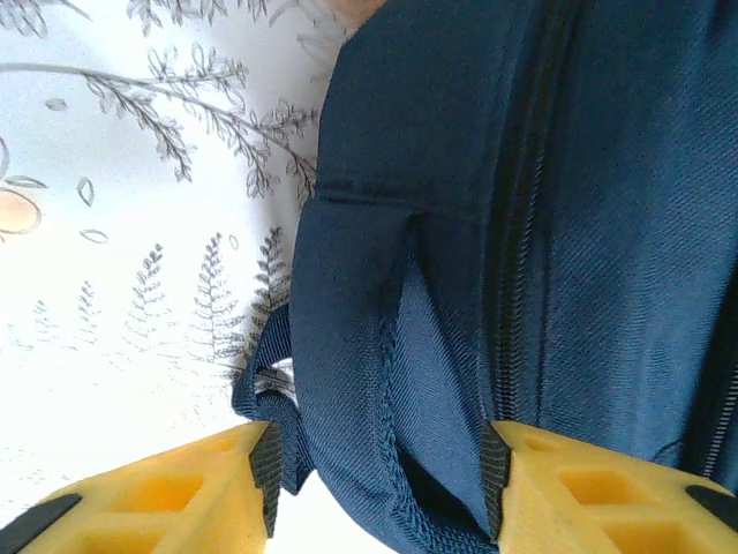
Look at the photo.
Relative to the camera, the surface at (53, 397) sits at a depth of 13.0 cm.
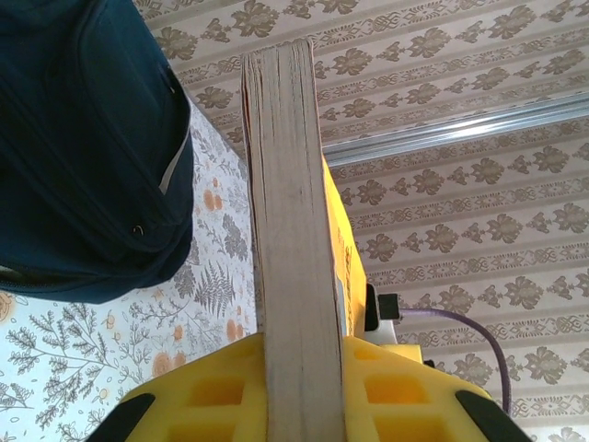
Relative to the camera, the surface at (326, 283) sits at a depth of 6.5 cm.
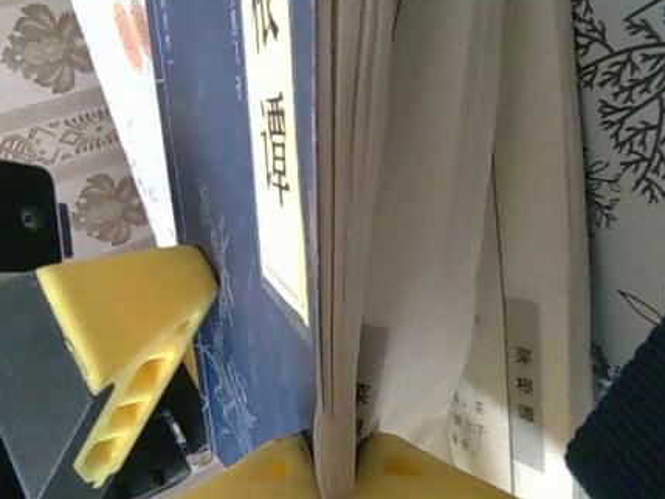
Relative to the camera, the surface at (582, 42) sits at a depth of 7.6 cm.
